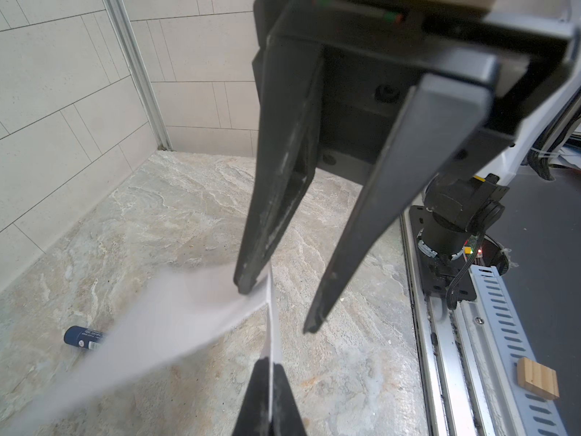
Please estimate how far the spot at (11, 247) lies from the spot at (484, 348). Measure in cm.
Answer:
roughly 83.0cm
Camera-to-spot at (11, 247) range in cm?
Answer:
roughly 42.6cm
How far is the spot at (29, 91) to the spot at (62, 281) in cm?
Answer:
roughly 35.7cm
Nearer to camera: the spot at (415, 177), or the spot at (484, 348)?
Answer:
the spot at (415, 177)
